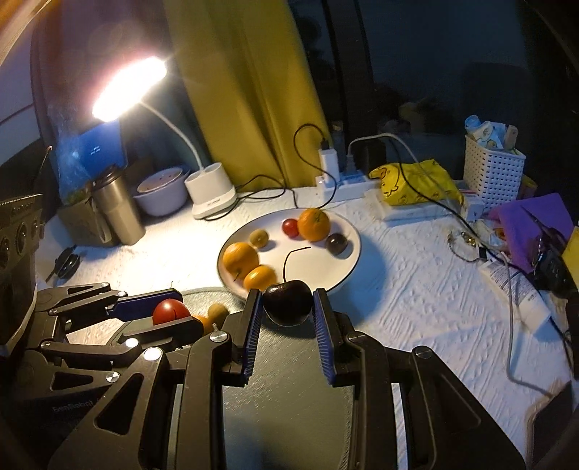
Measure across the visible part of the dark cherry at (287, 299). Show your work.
Real size ≈ 2.5 cm
Edge pixels: (283, 282), (293, 326)
Size in pixels = √((293 - 283)² + (326 - 282)²) = 45 px
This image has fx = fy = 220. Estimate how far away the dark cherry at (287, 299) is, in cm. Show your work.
Depth = focal length · real size / size in pixels = 220 · 2.5 / 45 = 12.2 cm
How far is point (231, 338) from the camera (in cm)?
7.8
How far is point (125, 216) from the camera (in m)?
0.370
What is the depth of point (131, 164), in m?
0.471
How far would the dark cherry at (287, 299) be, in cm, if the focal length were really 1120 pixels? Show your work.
Depth = focal length · real size / size in pixels = 1120 · 2.5 / 45 = 62.2 cm
